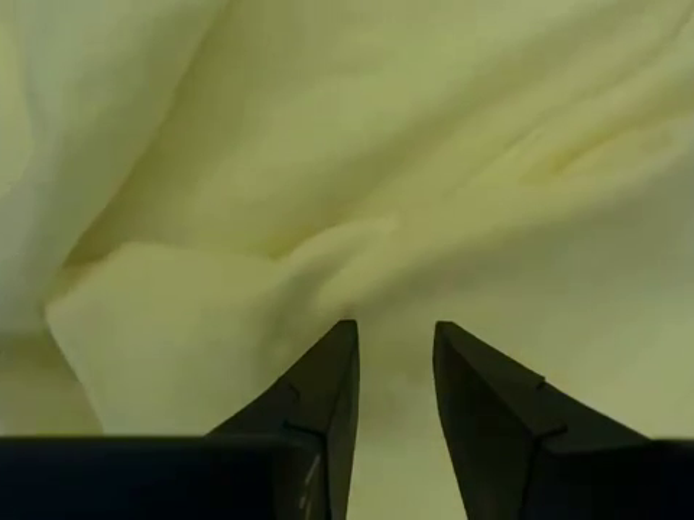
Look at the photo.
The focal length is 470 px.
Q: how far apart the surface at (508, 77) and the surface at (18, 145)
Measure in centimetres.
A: 12.1 cm.
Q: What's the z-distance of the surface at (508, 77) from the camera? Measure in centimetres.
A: 12.3 cm.
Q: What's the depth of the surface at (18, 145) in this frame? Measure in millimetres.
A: 108 mm.
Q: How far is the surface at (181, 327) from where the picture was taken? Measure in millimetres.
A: 116 mm.
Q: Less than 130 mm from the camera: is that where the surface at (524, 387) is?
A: Yes.
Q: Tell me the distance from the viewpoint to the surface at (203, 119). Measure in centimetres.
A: 11.9 cm.
